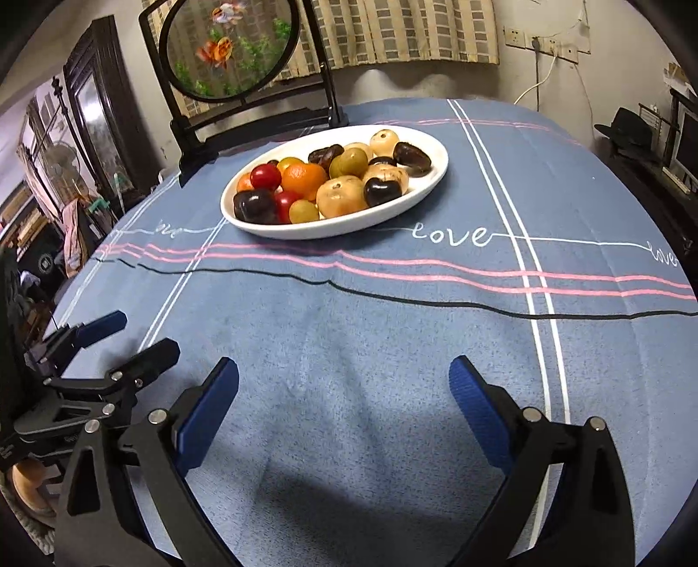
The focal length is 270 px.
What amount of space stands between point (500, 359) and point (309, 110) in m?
0.479

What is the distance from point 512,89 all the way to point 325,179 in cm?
102.1

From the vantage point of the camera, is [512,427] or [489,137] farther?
[489,137]

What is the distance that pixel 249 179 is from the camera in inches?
10.51

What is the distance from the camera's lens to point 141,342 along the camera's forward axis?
0.195 m

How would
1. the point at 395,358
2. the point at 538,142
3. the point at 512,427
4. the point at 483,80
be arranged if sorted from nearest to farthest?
the point at 512,427 → the point at 395,358 → the point at 538,142 → the point at 483,80

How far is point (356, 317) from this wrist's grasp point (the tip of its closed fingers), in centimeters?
4.5

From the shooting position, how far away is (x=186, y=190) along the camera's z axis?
420 mm

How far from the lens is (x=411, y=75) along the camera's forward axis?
77.6 cm

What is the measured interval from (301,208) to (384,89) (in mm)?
967

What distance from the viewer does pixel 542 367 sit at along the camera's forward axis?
0.115 meters

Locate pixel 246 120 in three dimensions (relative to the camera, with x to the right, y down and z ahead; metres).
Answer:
(-0.471, -0.782, 1.038)

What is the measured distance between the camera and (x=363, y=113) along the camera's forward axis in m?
0.469

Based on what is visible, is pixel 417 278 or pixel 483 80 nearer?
pixel 417 278

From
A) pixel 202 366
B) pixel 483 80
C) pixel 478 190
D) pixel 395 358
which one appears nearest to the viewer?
pixel 395 358

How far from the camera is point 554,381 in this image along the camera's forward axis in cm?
10.7

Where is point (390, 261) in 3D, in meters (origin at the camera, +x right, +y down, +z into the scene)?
(0.033, -0.018, 0.199)

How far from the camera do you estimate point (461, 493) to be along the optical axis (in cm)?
8.7

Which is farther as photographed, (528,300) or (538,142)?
(538,142)

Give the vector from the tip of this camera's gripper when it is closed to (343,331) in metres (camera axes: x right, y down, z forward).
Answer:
(-0.003, -0.007, 0.037)

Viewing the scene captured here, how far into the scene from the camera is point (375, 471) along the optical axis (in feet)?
0.346

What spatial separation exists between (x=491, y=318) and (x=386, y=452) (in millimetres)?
97

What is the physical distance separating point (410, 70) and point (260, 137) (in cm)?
73.8

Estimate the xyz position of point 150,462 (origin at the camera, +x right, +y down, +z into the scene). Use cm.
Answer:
(-5.1, 4.6, 4.4)

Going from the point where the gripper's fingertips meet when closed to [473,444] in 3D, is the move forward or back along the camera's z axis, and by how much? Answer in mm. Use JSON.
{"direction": "back", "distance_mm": 27}

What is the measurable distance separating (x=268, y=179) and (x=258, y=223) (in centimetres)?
5.8

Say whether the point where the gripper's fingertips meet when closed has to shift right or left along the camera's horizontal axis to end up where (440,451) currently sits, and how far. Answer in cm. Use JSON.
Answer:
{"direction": "right", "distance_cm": 4.4}
